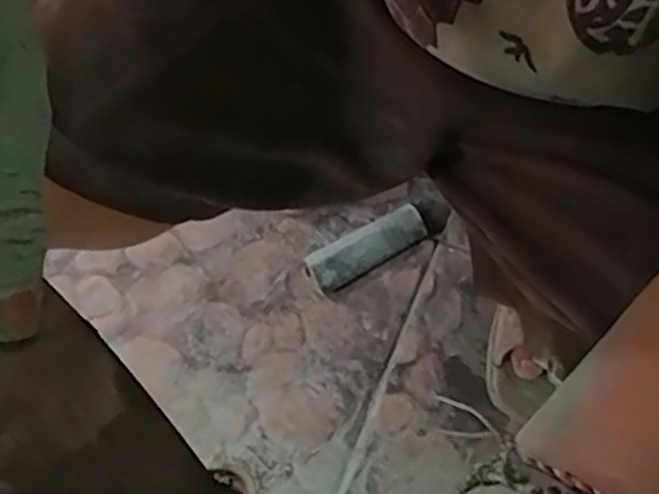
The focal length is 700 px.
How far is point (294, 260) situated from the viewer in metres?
0.662

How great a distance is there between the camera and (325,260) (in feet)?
2.108

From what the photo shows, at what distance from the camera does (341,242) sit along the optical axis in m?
0.653

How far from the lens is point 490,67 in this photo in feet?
1.055

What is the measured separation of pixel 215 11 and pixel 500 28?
0.154 m

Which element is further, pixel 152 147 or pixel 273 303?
pixel 273 303

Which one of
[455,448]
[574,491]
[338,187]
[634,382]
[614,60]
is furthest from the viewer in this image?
[455,448]

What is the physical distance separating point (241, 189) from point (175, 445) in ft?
0.789

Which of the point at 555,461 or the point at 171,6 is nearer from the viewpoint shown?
the point at 555,461

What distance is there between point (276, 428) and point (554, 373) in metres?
0.317

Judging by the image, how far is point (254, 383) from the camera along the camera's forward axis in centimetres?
61.1

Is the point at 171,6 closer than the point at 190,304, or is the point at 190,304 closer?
the point at 171,6

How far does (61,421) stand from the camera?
0.190 m

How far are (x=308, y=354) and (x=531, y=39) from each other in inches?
15.01

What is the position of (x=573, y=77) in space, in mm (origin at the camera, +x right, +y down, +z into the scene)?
(105, -73, 297)

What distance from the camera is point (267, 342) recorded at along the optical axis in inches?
24.69

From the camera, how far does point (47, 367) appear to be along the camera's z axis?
7.70 inches

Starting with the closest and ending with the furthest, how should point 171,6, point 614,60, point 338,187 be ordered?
1. point 614,60
2. point 171,6
3. point 338,187

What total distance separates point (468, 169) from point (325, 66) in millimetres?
109

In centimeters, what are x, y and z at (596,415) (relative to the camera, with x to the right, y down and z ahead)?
(7.5, 4.8, 19.6)

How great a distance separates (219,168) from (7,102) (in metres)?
0.234

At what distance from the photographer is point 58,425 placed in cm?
18.9

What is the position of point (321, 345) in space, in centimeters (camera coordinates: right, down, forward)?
(-0.7, 8.7, 62.3)
